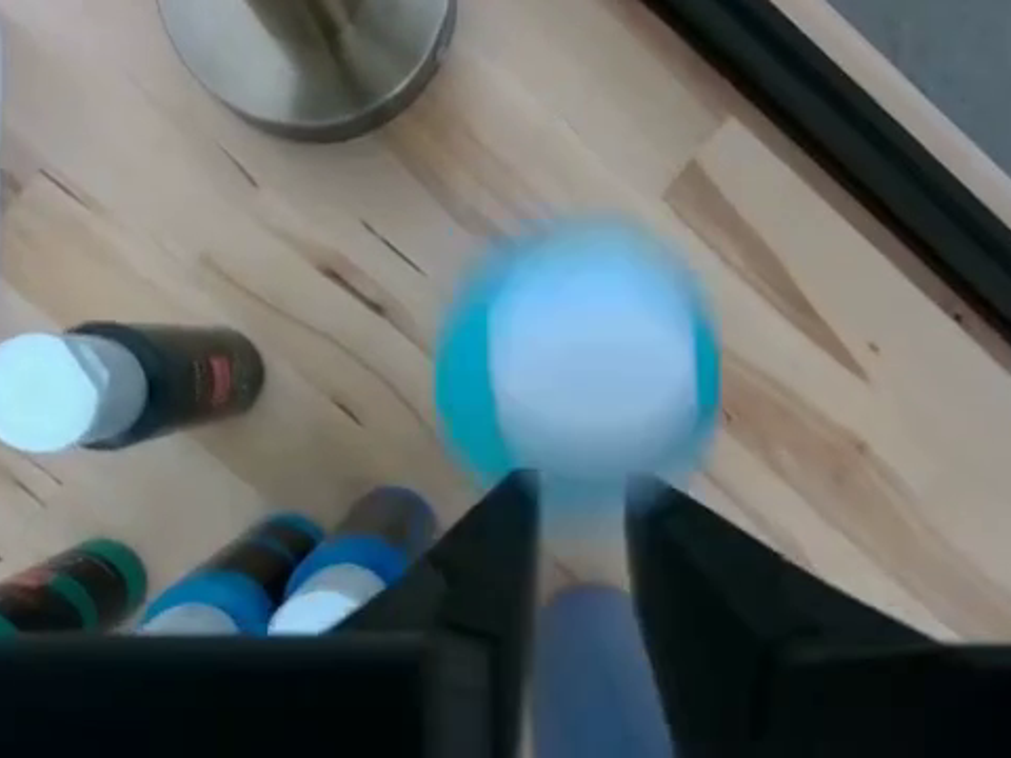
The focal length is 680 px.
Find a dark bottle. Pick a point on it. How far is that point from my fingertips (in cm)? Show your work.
Where the fingertips would meet: pixel (588, 498), depth ≈ 10.9 cm
Dark bottle: pixel (106, 386), depth ≈ 15.6 cm
Ahead = object depth - fingertip depth = 15.6 - 10.9 = 4.7 cm
Right of the fingertips ≈ -10.6 cm
Down from the fingertips ≈ -1.8 cm
Straight-line distance = √(ahead² + right² + down²) = √(4.7² + (-10.6)² + (-1.8)²) = 11.7 cm
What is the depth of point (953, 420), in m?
0.258
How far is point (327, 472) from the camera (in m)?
0.253
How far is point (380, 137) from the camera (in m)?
0.246
